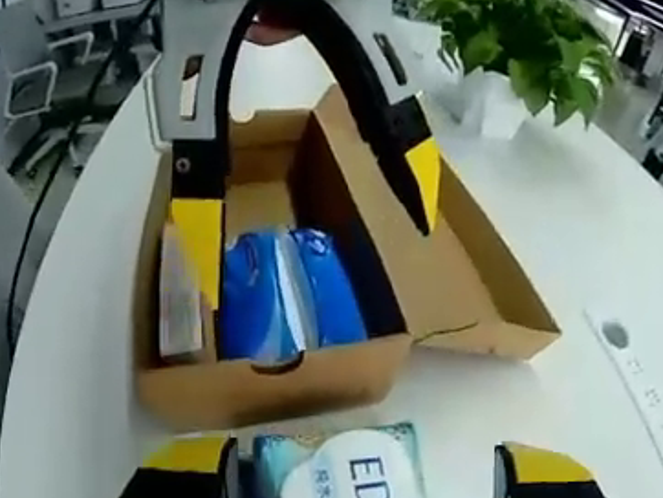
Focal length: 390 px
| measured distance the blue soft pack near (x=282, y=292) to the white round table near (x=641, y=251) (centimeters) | 56.2 |
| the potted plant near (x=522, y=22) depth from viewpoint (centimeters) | 47.2 |
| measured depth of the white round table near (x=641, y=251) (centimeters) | 46.8 |
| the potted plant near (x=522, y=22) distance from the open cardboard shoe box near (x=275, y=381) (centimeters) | 60.0 |
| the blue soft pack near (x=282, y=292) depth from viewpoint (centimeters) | 25.6 |
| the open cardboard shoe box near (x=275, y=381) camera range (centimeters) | 20.1 |
